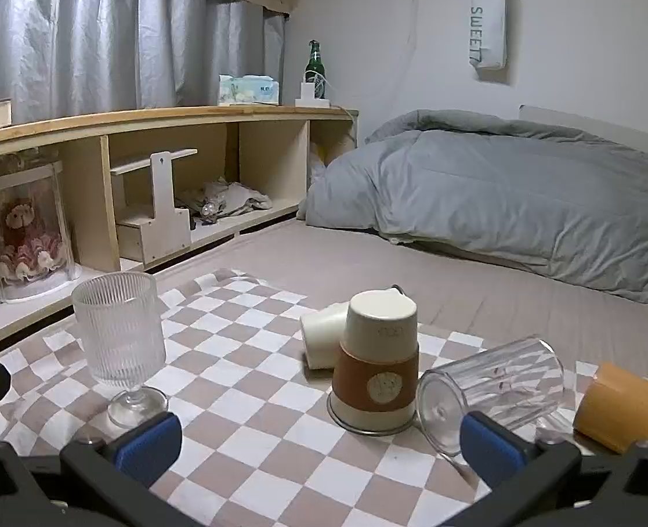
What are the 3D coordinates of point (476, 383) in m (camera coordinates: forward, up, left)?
(0.305, -0.089, -0.116)

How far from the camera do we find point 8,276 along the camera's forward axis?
0.599m

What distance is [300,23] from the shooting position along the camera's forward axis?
1.497 meters

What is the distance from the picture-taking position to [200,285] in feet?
2.258

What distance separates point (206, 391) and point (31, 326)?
0.398 meters

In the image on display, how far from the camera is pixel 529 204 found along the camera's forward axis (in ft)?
3.189

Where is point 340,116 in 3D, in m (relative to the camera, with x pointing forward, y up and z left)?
(1.412, 0.502, -0.056)

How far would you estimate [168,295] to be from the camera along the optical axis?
2.116 feet

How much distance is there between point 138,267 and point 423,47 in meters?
1.158

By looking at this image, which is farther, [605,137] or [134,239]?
[605,137]

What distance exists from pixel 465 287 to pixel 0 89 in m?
1.104

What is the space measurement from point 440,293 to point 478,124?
68.9 centimetres

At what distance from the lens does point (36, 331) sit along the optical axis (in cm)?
57.4

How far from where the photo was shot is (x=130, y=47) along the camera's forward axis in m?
0.961

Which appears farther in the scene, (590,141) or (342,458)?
(590,141)

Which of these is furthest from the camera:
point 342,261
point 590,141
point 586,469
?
point 590,141

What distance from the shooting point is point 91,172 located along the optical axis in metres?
0.659

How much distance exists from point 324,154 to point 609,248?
1.023 m

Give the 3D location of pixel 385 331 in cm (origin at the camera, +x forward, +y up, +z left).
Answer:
(32.5, -5.1, -4.7)

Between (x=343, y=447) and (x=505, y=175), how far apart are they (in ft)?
3.035

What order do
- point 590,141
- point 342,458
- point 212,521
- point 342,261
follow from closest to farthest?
point 212,521 < point 342,458 < point 342,261 < point 590,141

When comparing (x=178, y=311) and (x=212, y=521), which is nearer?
(x=212, y=521)

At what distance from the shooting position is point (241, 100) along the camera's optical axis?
3.740 ft
